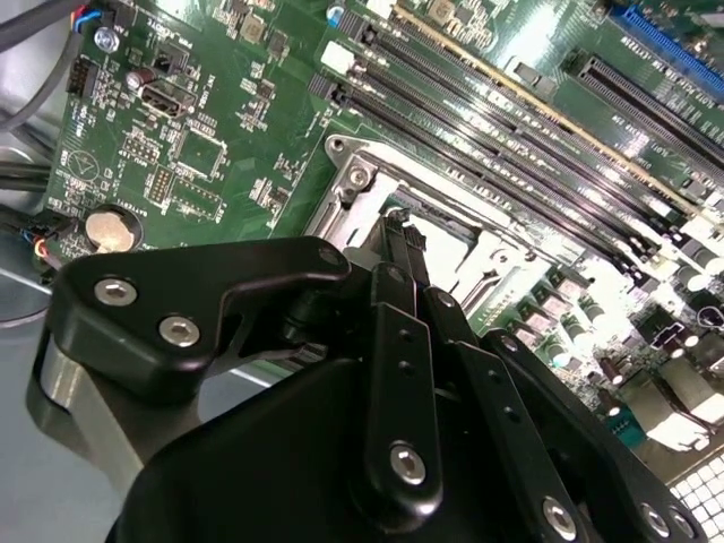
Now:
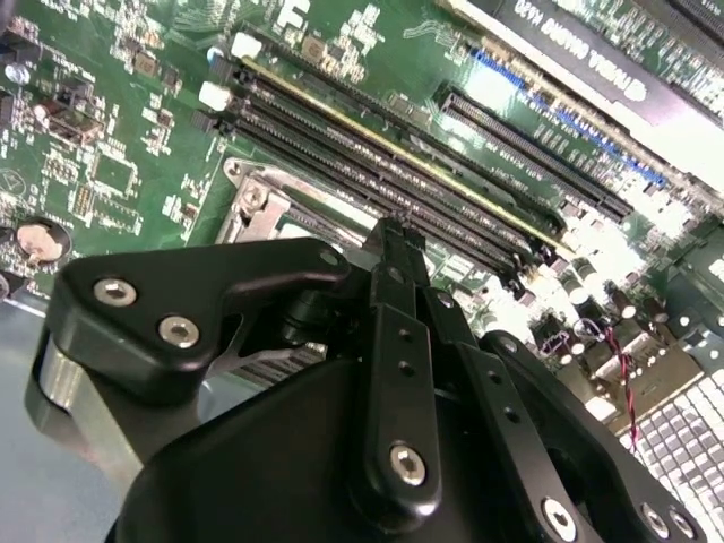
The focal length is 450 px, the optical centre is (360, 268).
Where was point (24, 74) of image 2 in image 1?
[114, 40]
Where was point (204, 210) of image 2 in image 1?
[296, 195]
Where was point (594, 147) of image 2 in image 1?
out of view
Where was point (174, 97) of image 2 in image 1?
[279, 66]
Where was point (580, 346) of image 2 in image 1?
[695, 339]
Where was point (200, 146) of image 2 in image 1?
[301, 121]
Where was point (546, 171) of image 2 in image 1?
[683, 143]
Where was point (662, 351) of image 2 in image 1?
out of view
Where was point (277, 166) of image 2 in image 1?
[383, 144]
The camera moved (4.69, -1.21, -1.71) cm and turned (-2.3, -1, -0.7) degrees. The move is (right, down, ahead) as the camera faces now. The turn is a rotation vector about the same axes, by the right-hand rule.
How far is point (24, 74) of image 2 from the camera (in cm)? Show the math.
In image 1: (114, 40)
Lens distortion: small
Corrected for the turn = (114, 40) rotated by (2.3, 1, 0.7) degrees = (122, 16)
Shift in x = 122 - 24 = 98 px
Pixels from centre = 122 - 360 = -238 px
Depth = (focal length × move right - pixels from centre × move ahead) / shift = (450 × 4.69 - (-238) × (-1.71)) / 98 = (2110.5 - 406.98) / 98 = 1703.52 / 98 = 17.4 cm
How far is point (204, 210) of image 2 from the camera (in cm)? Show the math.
In image 1: (296, 195)
Lens distortion: small
Corrected for the turn = (296, 195) rotated by (2.3, 1, 0.7) degrees = (305, 176)
Shift in x = 305 - 204 = 101 px
Pixels from centre = 305 - 360 = -55 px
Depth = (focal length × move right - pixels from centre × move ahead) / shift = (450 × 4.69 - (-55) × (-1.71)) / 101 = (2110.5 - 94.05) / 101 = 2016.45 / 101 = 20.0 cm
